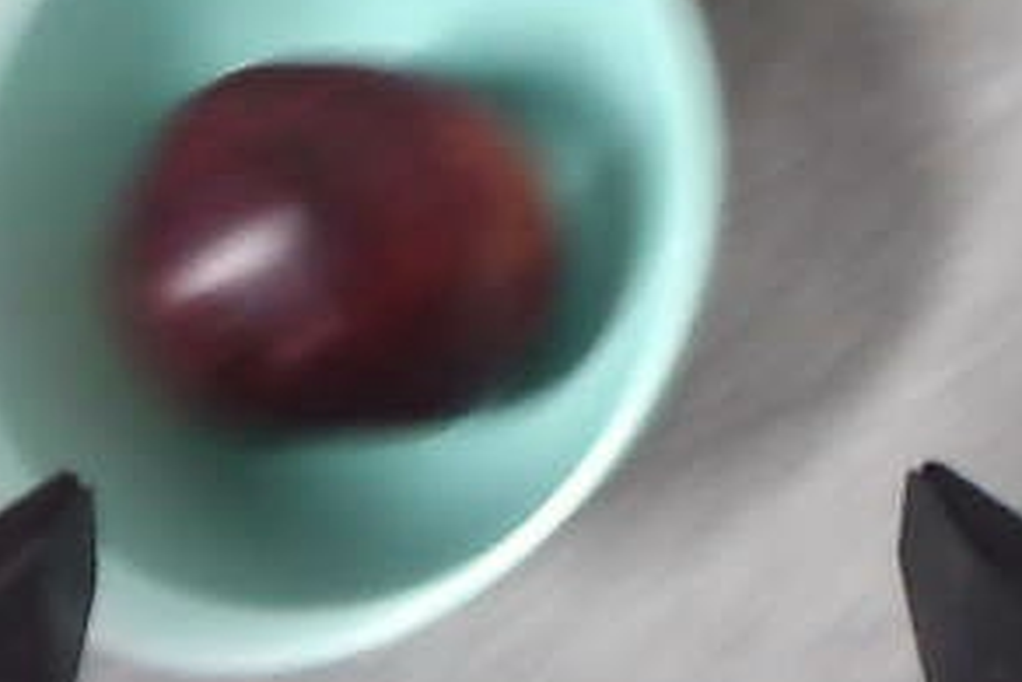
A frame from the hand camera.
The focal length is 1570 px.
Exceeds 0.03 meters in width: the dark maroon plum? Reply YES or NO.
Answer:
YES
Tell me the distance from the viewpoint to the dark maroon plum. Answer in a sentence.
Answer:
The scene depth at the dark maroon plum is 0.211 meters.
